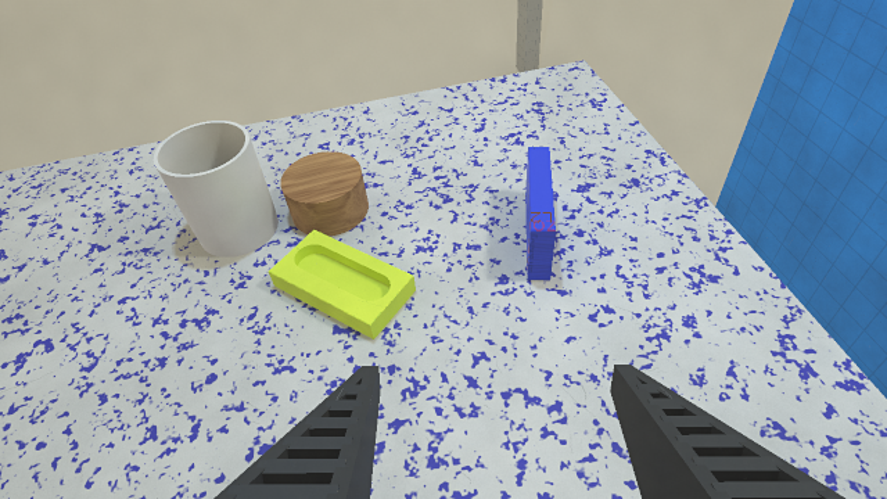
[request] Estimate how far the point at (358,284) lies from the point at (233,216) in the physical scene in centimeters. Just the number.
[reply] 9.7
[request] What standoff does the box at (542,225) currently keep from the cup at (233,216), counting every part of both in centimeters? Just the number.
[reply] 18.4
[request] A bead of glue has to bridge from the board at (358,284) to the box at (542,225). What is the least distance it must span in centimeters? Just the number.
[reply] 7.4
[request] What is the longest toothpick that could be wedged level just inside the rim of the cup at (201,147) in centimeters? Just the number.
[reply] 5.7
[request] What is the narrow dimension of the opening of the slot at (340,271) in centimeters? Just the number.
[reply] 2.3
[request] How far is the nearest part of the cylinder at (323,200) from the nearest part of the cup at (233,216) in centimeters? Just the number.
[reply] 1.0
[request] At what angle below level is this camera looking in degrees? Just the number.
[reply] 46
